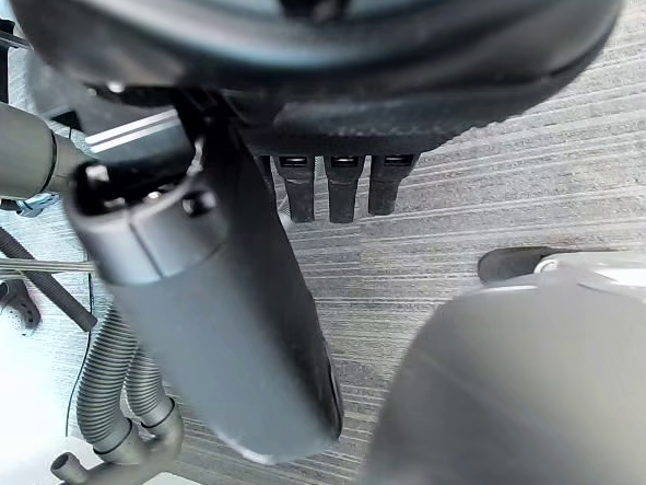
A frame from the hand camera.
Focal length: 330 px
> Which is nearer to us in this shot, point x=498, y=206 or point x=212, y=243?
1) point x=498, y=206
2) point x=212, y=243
2) point x=212, y=243
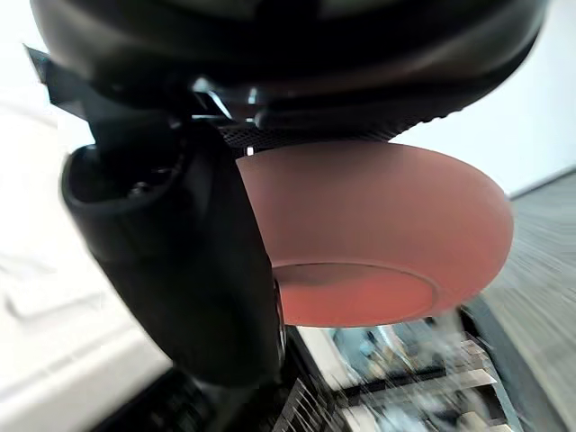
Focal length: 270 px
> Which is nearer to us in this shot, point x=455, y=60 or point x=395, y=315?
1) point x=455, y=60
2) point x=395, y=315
1) point x=455, y=60
